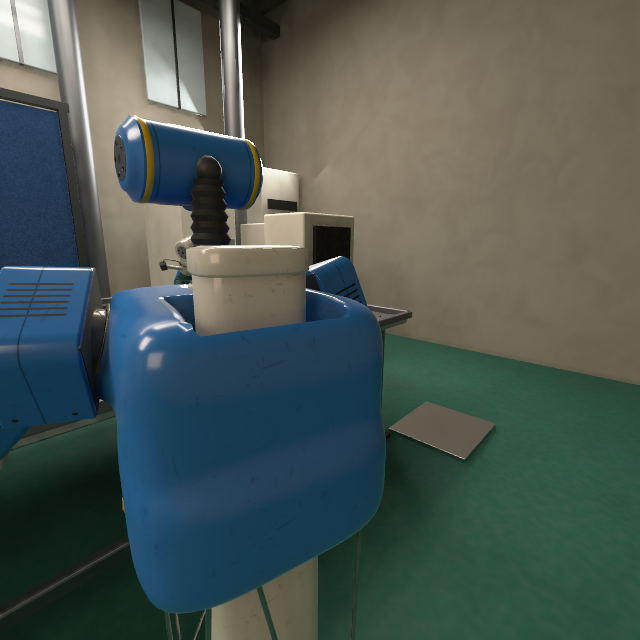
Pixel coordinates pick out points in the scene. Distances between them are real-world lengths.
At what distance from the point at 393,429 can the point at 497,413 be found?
94.8 cm

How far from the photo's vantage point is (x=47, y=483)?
1.999 metres

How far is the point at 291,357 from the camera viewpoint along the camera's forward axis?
366mm

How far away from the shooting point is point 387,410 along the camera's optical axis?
9.470 ft

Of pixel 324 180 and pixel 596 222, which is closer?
pixel 596 222

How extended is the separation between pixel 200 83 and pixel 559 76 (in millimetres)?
4703

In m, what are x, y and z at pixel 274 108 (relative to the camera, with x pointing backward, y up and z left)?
(-6.117, 3.629, 0.781)

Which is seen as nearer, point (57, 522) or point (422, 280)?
point (57, 522)

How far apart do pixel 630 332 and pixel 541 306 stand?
77.9 cm

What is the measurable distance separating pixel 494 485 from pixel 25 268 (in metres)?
2.291

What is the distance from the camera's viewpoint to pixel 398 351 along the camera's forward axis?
14.519 ft

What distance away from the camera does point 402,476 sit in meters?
2.080

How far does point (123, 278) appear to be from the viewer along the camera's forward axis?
504.1 cm

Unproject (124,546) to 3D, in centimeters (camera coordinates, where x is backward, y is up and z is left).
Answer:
(-126.5, -80.4, 69.4)

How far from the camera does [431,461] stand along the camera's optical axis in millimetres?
2223

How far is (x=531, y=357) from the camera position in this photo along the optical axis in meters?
4.032

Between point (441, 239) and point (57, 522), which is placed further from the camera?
point (441, 239)

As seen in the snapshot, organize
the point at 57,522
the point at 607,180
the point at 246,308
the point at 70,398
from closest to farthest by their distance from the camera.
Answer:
the point at 246,308, the point at 70,398, the point at 57,522, the point at 607,180

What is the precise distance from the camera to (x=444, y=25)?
410.1 cm

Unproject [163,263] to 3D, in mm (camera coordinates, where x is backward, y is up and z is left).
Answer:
(-1051, 167, 461)

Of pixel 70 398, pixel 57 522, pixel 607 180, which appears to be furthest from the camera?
pixel 607 180

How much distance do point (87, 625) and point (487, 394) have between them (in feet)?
10.031

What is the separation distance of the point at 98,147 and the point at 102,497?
4.483 m
